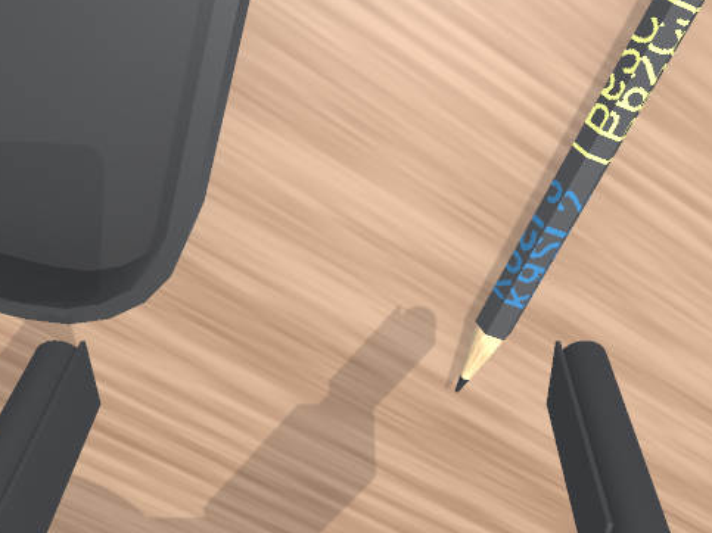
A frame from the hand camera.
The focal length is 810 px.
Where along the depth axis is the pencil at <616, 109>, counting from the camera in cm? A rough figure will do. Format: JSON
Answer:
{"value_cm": 16}
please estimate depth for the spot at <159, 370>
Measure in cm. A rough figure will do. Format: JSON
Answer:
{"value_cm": 21}
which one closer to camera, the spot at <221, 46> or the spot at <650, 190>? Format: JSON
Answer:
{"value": "spot at <221, 46>"}
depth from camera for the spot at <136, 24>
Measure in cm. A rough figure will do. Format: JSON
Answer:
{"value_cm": 16}
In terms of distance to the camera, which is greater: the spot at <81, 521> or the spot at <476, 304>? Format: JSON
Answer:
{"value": "spot at <81, 521>"}
